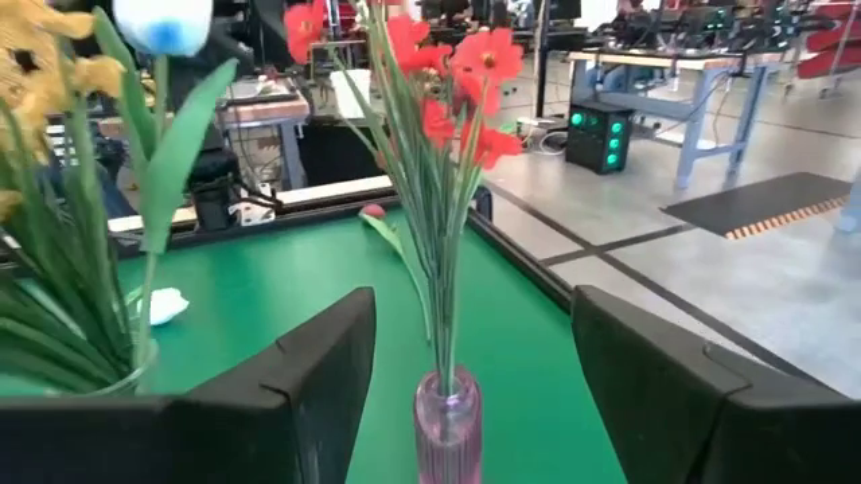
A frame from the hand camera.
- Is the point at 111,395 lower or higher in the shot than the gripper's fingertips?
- lower
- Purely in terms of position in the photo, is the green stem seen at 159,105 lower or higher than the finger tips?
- higher
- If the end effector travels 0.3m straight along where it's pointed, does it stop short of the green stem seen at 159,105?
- no
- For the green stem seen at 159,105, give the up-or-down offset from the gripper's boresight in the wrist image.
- 0.043m up
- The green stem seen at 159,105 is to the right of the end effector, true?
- no
